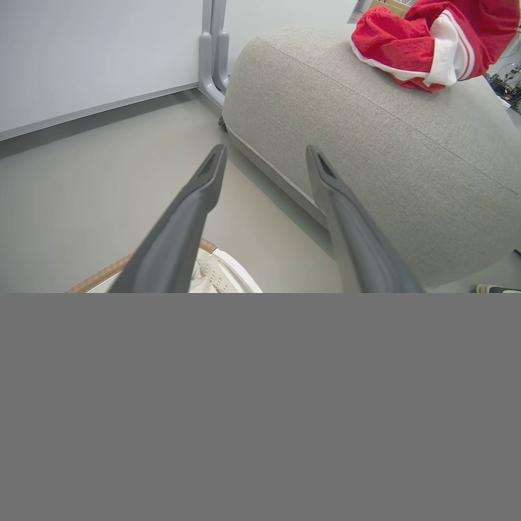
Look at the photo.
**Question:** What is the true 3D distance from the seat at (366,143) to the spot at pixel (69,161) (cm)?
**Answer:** 61.9

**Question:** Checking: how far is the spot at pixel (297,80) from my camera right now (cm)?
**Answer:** 33.6

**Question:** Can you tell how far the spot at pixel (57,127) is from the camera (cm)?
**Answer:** 49.8

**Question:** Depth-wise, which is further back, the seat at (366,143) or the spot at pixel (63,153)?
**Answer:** spot at pixel (63,153)

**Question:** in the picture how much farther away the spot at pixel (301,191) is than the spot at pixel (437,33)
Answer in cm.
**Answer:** 13.8

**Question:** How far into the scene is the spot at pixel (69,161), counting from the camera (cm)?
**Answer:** 44.2

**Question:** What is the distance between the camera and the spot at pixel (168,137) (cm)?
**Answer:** 56.8

